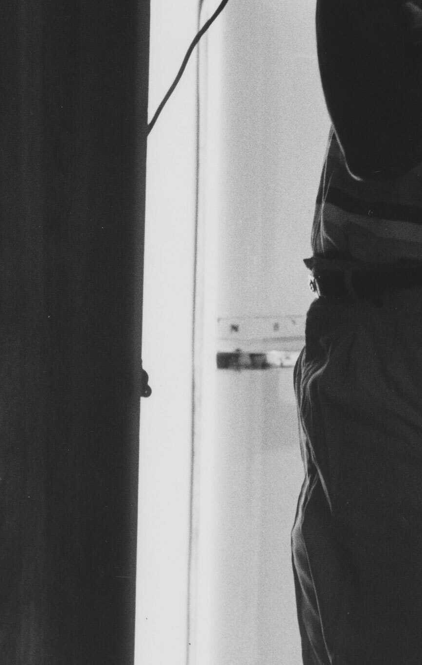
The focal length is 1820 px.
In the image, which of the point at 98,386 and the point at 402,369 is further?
the point at 402,369

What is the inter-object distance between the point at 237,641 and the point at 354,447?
97cm

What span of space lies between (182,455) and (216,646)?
22 cm

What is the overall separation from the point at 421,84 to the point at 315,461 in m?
0.30

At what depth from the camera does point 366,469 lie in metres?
1.26

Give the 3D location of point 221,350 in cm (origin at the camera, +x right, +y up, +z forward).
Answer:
(1, -2, 217)

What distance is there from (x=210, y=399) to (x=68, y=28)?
1.30 metres

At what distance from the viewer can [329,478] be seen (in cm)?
128

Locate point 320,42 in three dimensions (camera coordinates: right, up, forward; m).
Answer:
(0.07, 0.18, 1.15)

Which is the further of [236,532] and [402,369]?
[236,532]

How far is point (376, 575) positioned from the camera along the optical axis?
125 cm

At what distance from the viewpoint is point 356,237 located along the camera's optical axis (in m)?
1.26

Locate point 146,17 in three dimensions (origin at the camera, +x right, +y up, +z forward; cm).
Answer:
(-3, 16, 94)

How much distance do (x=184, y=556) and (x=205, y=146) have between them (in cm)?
48

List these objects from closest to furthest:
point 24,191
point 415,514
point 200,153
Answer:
point 24,191 → point 415,514 → point 200,153

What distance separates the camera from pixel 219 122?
2132 millimetres

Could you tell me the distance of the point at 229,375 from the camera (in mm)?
2173

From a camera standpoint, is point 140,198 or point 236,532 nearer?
point 140,198

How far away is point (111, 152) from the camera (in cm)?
92

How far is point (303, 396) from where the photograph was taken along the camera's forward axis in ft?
4.33

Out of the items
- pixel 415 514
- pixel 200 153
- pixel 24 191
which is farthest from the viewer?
pixel 200 153

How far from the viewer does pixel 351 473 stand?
1265 mm

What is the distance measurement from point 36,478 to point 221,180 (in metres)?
1.27
